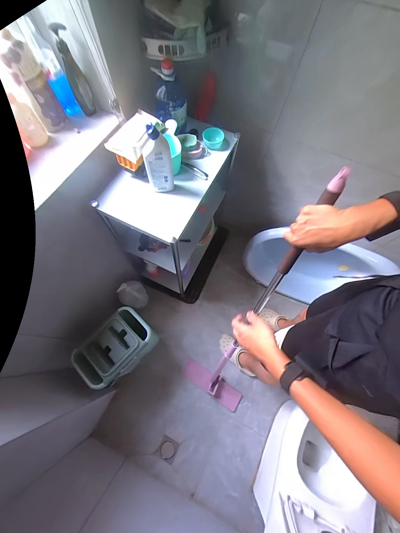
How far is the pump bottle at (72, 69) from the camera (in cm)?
69.7
